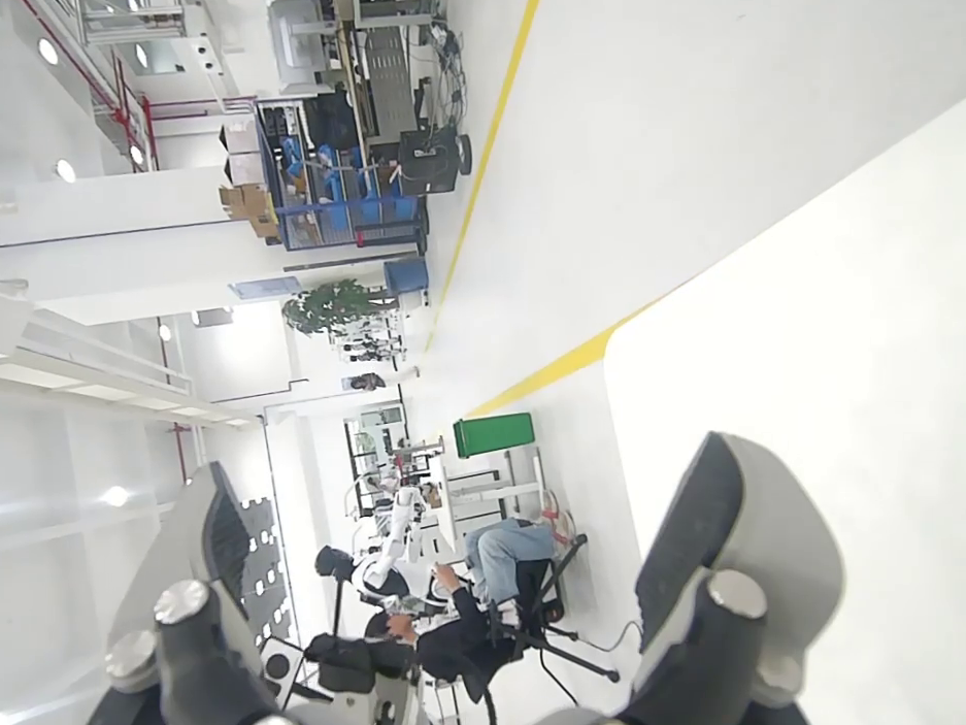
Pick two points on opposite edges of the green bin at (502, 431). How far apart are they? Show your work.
Real size ≈ 48.8 cm
Edges: (454, 440), (532, 428)
Apparent size = √((532 − 454)² + (440 − 428)²) = 79 px
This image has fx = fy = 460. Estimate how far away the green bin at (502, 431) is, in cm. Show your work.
Distance = focal length × real size / apparent size = 460 × 48.8 / 79 = 284.2 cm
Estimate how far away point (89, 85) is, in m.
5.444
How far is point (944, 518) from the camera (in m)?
0.223
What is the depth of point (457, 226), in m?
3.883
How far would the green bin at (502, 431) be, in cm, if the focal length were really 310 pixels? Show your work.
Distance = focal length × real size / apparent size = 310 × 48.8 / 79 = 191.5 cm
